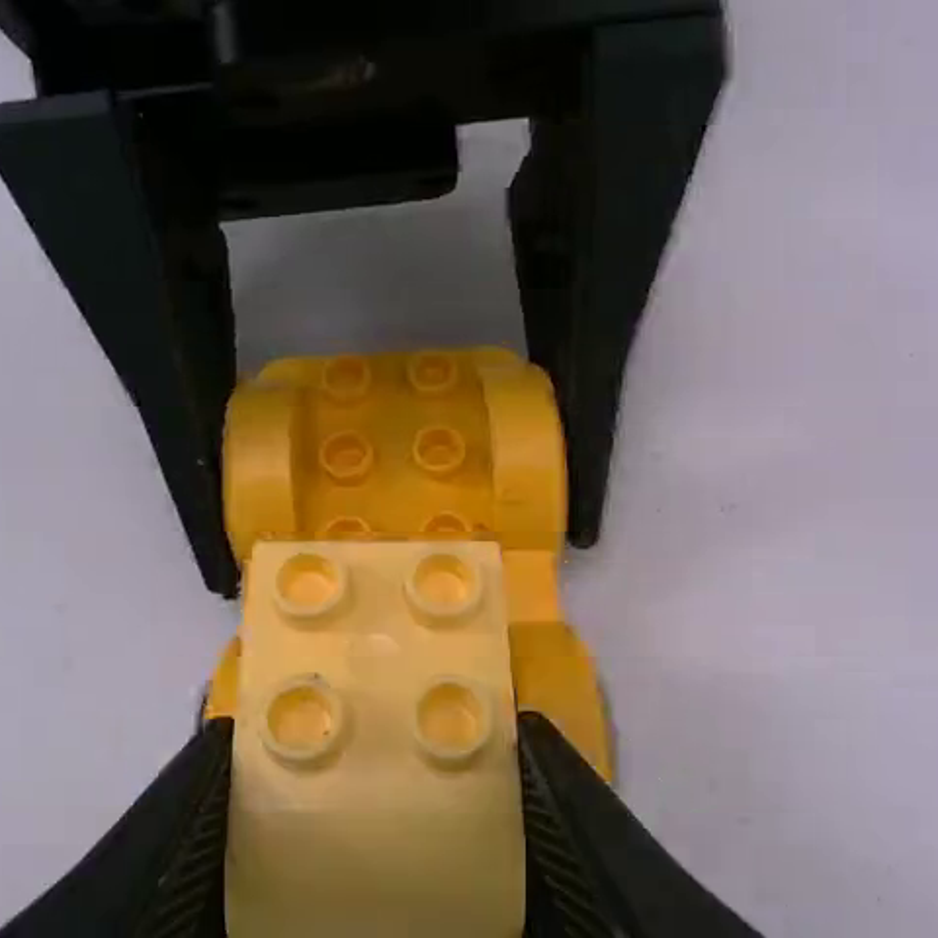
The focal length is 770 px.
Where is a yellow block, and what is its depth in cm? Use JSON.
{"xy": [374, 790], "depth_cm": 8.1}
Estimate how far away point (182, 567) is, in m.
0.15
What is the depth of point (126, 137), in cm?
10.0
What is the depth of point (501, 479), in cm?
12.1
